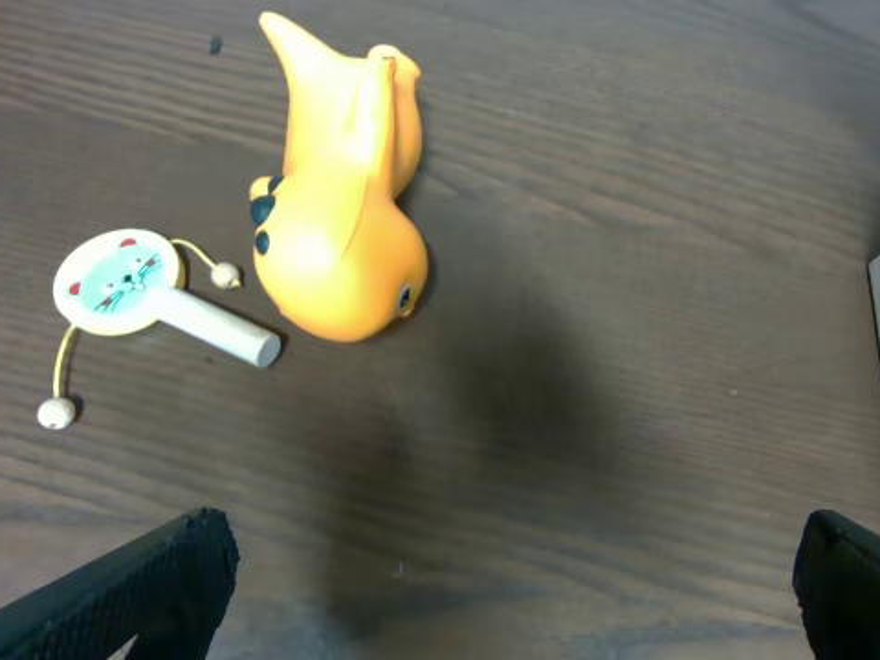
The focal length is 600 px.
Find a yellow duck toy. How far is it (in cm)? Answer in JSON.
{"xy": [341, 263], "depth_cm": 21.5}
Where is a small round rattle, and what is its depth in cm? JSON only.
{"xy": [121, 275], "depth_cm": 25.5}
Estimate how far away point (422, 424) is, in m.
0.252
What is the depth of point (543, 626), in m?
0.224
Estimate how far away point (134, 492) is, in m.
0.224
